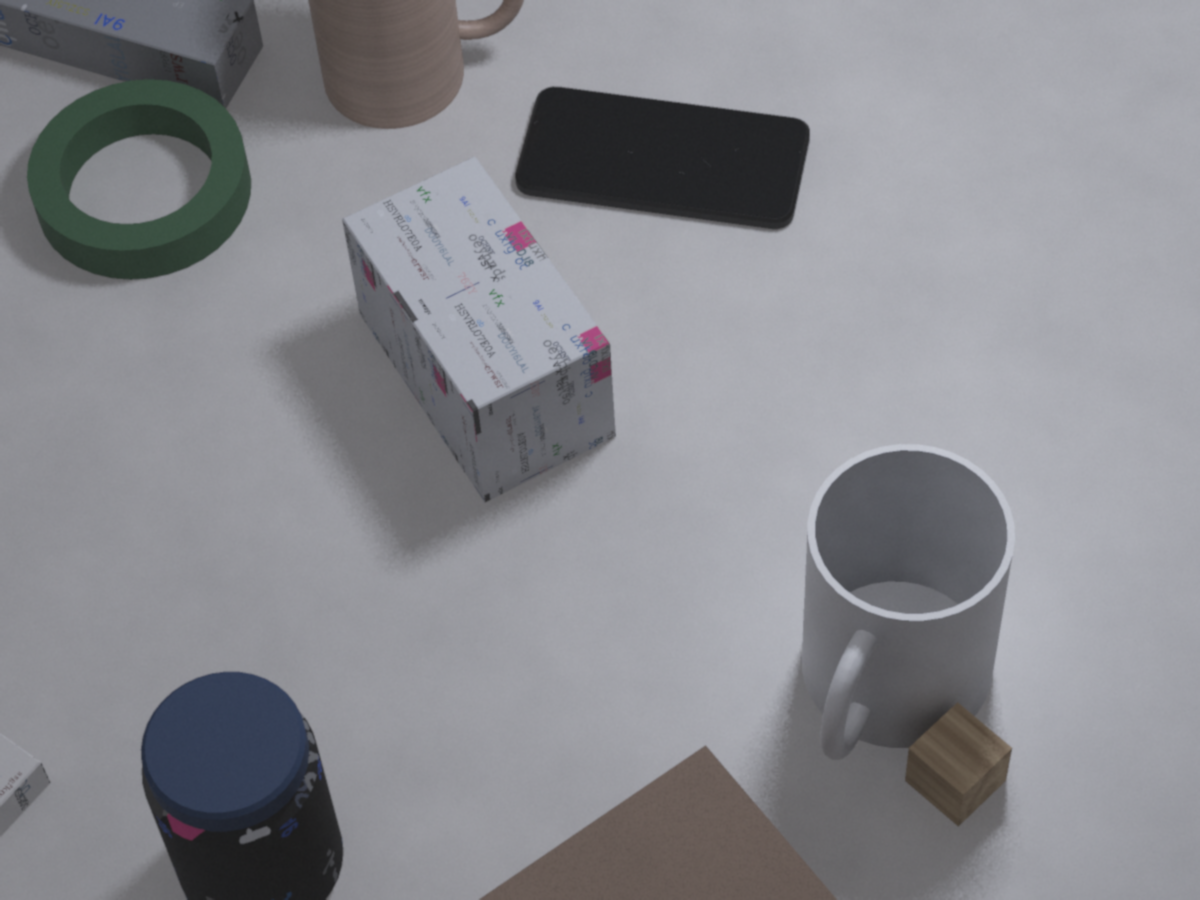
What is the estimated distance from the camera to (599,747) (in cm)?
123.3

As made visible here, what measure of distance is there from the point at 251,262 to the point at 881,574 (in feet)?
1.17

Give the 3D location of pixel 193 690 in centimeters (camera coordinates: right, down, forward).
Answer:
(-16.4, 9.7, 112.6)

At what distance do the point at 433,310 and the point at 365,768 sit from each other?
8.22 inches

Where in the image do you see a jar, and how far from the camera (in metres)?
(240,792), 1.101 metres

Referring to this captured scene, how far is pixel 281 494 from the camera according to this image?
1311 mm

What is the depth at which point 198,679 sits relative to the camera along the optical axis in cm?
112.9

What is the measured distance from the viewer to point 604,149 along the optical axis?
1.41 metres

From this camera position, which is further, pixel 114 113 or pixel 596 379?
pixel 114 113

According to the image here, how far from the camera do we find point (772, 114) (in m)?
1.42

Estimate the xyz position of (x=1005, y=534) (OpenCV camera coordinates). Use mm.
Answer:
(168, 35, 1161)

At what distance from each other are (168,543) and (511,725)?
0.19m

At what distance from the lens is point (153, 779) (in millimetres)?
1105

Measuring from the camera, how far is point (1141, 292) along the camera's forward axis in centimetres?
135.5

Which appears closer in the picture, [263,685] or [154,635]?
[263,685]

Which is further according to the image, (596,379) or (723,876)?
(596,379)

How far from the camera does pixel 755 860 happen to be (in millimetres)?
1158

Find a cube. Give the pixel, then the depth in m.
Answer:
(958,764), 1.187 m

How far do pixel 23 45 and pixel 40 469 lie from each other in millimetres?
262
